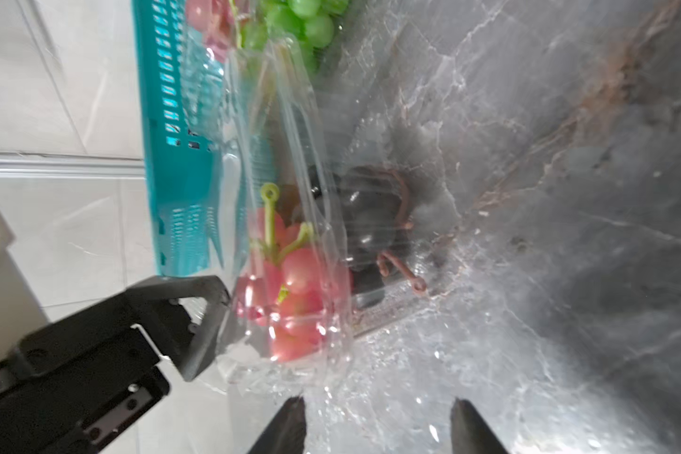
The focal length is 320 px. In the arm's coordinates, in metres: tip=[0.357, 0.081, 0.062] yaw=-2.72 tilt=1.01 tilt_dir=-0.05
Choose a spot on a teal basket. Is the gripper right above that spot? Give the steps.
Teal basket: at (177, 152)
Going straight down, the gripper lands at: (492, 365)
Offset right in the image ≈ -0.211 m
Offset up in the image ≈ 0.097 m
Image right, in the arm's axes = (cos(yaw), sin(yaw)) = (cos(-2.72), sin(-2.72)) = (-0.912, -0.409)
Image up, in the arm's axes = (-sin(yaw), cos(yaw)) = (0.409, -0.912)
Move = offset right × image right + offset up × image up = -0.211 × (-0.912, -0.409) + 0.097 × (0.409, -0.912) = (0.232, -0.002) m
Target = tip + move = (0.357, 0.081) + (0.232, -0.002) = (0.589, 0.079) m
Length of the move = √(0.232² + (-0.002)²) = 0.232 m
Lined up (within 0.02 m)? 0.232 ≥ 0.02, so no
